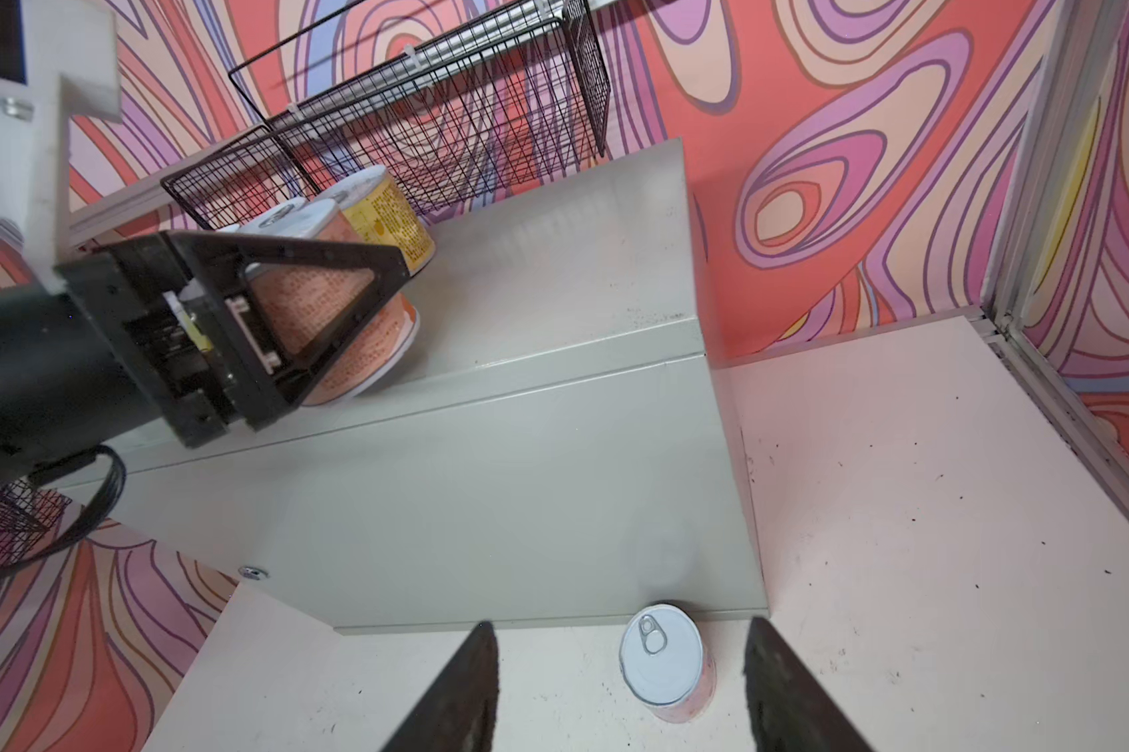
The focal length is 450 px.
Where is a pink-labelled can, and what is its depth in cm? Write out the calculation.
Location: (668, 662)
Edge pixels: (627, 684), (704, 645)
Span in the image = √((704 − 627)² + (684 − 645)²) = 86 px
Actual span ≈ 7.2 cm
Depth = focal length × actual span / span in the image = 450 × 7.2 / 86 = 37.7 cm
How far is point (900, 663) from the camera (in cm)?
37.4
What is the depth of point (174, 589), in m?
0.689
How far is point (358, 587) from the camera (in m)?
0.459
